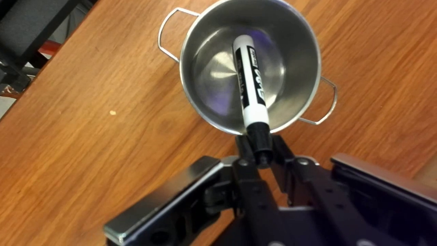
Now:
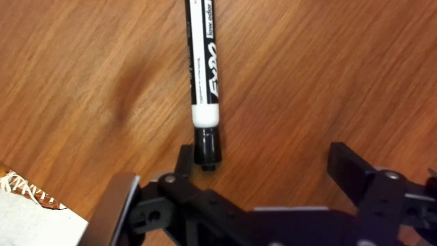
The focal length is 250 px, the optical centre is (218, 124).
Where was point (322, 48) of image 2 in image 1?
hidden
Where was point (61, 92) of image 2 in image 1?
[38, 216]
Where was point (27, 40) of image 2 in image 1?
[16, 181]
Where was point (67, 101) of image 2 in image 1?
[41, 222]
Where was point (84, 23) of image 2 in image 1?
[58, 173]
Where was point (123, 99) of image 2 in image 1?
[81, 224]
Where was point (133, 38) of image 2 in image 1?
[91, 186]
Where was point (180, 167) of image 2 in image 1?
on the gripper
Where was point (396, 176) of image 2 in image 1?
on the gripper
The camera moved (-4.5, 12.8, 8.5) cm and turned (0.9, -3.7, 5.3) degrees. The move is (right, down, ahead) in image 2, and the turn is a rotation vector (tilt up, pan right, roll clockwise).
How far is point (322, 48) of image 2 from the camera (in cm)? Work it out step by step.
Same point in image 1: hidden, so can't triangulate
Estimated depth ≈ 16.0 cm
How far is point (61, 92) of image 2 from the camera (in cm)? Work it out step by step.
Same point in image 1: (38, 216)
Lens distortion: small
Corrected for the turn = (38, 216) rotated by (-0.9, 3.7, -5.3) degrees = (69, 232)
Parallax in y = 232 - 92 = 140 px
Pixels from centre = 232 - 124 = 108 px
Depth = (focal length * move down - pixels from centre * move ahead) / parallax = (250 * 12.8 - 108 * 8.5) / 140 = (3200 - 918) / 140 = 2282 / 140 = 16.3 cm
